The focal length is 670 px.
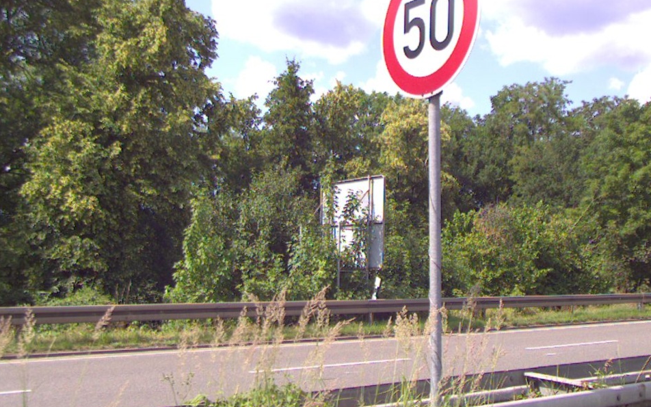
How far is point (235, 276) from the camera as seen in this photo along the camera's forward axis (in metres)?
18.0

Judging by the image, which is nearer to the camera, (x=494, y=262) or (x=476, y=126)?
(x=494, y=262)

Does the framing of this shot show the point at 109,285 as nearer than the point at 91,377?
No

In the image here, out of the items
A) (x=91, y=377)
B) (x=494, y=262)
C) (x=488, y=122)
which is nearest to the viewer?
(x=91, y=377)

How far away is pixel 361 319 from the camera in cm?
1620

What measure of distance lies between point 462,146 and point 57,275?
1841 inches

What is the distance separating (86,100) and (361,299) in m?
10.6

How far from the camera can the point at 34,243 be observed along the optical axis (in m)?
21.5

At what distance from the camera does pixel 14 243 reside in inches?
771

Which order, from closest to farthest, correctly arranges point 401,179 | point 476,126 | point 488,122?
1. point 401,179
2. point 488,122
3. point 476,126

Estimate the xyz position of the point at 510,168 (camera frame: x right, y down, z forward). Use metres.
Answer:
(15.51, -2.78, 57.43)

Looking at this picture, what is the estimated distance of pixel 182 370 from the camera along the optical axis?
8846 millimetres

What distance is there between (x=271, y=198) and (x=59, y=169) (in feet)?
19.8

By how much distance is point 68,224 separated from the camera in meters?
19.1

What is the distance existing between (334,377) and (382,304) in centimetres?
831

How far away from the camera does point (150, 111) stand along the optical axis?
68.7ft

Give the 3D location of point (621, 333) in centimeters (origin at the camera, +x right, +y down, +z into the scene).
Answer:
(639, 271, 1453)

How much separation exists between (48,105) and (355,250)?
1041cm

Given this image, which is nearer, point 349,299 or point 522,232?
point 349,299

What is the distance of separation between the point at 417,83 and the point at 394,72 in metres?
0.27

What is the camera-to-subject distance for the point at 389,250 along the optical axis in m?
21.1

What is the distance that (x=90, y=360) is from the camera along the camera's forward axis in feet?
33.5

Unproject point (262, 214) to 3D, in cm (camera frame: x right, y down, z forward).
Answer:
(-165, 28, 1753)
